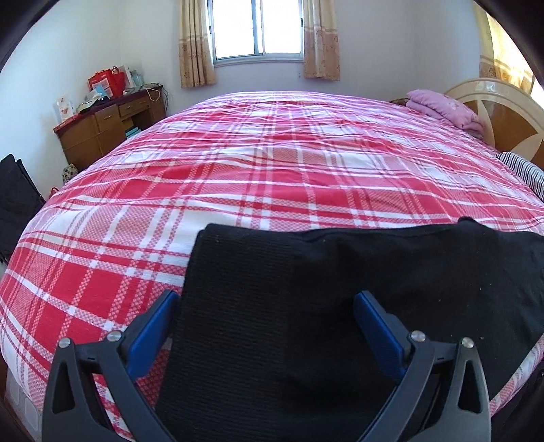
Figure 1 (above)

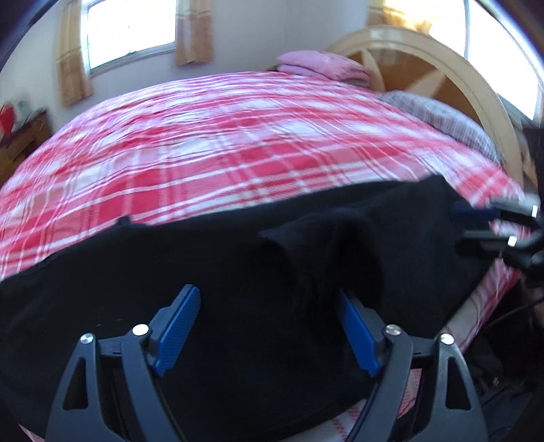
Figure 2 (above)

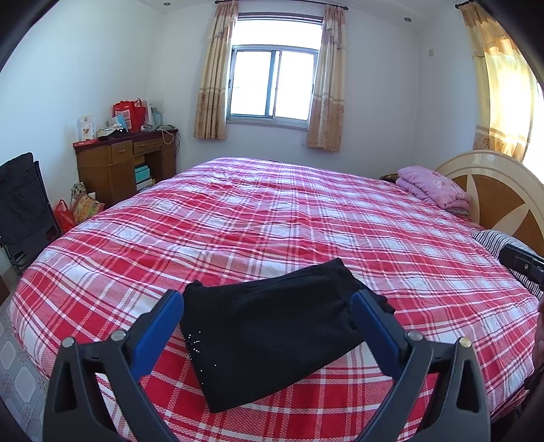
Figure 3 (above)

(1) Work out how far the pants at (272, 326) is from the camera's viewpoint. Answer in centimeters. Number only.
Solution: 24.9
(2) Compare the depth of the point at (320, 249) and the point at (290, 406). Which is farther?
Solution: point at (320, 249)
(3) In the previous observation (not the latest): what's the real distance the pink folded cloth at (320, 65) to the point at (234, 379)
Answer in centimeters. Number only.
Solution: 139.6
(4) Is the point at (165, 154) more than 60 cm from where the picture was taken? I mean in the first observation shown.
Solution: no
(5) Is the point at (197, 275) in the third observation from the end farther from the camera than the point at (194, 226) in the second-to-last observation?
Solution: no
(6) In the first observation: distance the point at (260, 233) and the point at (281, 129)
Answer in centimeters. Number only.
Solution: 32.3
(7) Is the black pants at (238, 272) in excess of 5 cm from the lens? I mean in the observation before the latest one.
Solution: yes
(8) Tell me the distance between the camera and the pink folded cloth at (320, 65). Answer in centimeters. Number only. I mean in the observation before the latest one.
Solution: 91.5
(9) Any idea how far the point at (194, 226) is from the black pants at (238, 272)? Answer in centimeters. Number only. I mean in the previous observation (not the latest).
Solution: 4.3
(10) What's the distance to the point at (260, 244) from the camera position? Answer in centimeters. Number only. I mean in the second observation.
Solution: 12.8
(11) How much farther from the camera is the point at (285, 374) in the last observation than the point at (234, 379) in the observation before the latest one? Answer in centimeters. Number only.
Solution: 11.0
